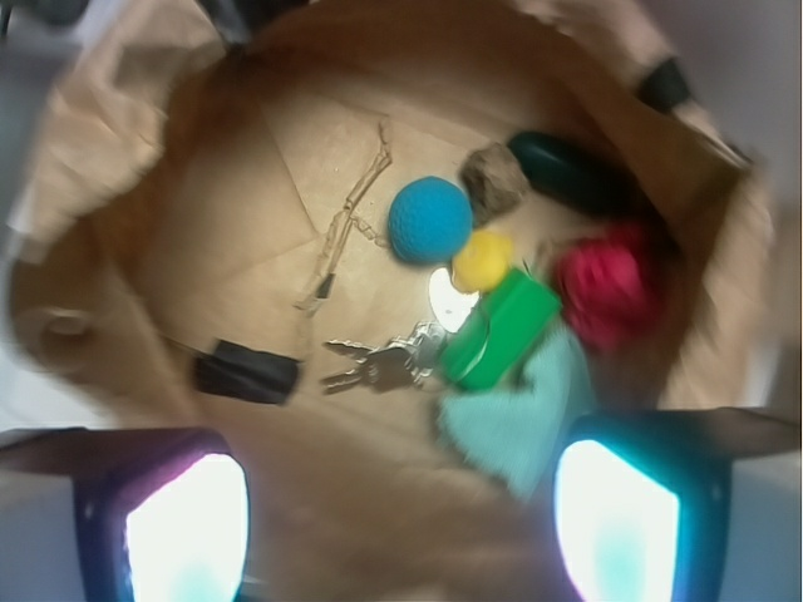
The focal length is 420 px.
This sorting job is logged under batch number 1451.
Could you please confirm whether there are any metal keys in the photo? Yes, there are metal keys in the photo.
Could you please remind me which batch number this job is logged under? The job is logged under batch number 1451.
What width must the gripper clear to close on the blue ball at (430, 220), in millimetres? 41 mm
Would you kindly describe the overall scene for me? The view looks down into a brown paper container holding a loose mix of small, colourful items. Most of them are gathered towards the middle and right, while the left side is emptier. Two gripper fingers with bright, glowing surfaces appear at the bottom corners.
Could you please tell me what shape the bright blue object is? The bright blue object is round, like a sphere.
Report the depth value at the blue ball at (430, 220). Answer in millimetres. 193 mm
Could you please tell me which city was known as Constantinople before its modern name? Istanbul
